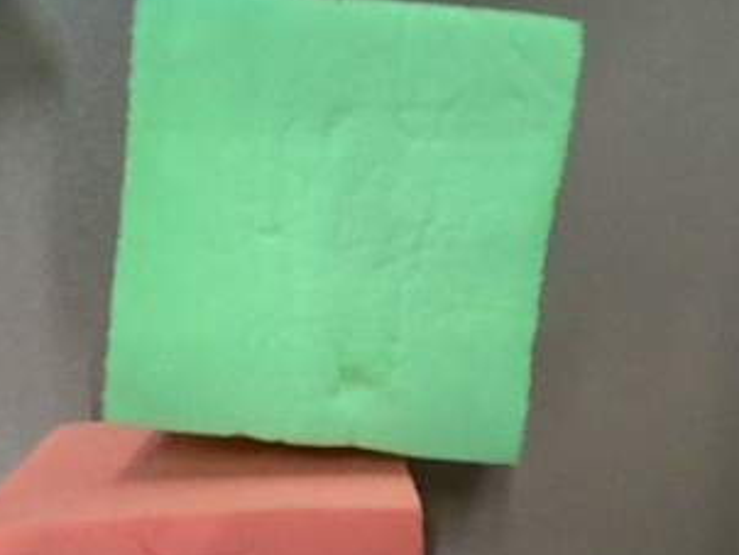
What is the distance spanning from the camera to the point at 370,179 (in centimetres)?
12.8

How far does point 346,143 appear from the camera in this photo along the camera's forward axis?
12.8 cm

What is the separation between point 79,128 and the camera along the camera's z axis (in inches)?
7.18

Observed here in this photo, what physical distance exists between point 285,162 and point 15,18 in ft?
0.274

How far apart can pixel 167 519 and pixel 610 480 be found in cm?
11.8

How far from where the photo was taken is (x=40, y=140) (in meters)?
0.181

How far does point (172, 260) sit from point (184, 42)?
28 mm

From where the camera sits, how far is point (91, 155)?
0.183m

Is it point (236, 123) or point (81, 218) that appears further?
point (81, 218)

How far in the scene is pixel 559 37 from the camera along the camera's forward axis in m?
0.130

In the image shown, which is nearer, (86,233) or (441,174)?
(441,174)

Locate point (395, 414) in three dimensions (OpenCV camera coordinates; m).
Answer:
(0.003, 0.019, 0.129)

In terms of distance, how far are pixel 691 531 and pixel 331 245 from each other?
12.4 centimetres

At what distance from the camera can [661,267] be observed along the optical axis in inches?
7.98

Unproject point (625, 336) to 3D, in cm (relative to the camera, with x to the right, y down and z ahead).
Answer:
(5.3, 1.3, 20.2)

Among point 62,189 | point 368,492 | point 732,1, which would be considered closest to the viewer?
point 368,492

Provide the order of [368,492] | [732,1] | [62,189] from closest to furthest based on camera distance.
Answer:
[368,492]
[62,189]
[732,1]

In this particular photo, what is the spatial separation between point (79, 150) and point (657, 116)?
0.115m

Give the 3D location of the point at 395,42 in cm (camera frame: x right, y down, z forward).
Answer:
(0.3, -3.0, 12.8)

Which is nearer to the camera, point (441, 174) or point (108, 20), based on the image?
point (441, 174)

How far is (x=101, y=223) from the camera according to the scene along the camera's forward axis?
0.183 meters

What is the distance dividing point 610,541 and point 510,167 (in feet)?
0.354

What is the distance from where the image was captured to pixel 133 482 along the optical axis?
129 millimetres
